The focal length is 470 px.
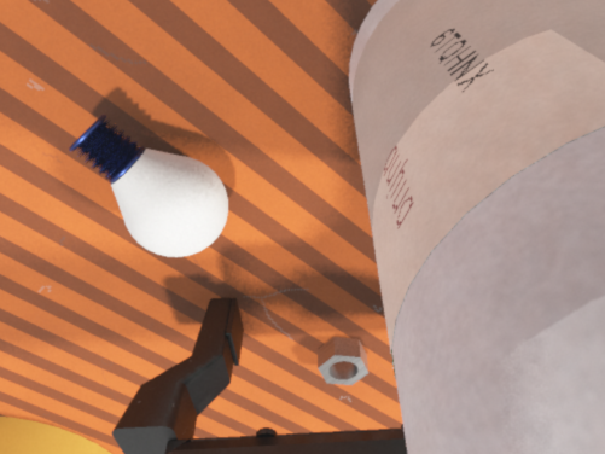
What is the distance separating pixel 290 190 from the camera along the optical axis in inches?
5.32

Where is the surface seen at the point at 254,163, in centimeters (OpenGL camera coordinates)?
(-1.3, 1.8, -13.0)

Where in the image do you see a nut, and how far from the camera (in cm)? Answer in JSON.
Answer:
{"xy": [342, 370], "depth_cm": 17.6}

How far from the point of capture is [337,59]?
0.370ft

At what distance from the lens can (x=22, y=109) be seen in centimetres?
12.3

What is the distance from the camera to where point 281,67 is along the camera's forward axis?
0.375 ft

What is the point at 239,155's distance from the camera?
5.08 inches

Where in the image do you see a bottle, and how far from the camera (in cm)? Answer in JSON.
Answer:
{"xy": [541, 234], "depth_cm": 3.1}

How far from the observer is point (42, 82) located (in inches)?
4.68

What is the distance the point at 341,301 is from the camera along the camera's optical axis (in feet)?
0.528

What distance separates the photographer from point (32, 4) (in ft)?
0.354

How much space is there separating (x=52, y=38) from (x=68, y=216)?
0.052m

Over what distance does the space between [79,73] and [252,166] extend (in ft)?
0.156

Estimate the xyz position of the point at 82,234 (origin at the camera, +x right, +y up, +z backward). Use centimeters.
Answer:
(-6.6, -0.2, -14.7)

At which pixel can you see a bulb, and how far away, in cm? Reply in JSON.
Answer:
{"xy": [158, 192], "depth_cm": 11.1}
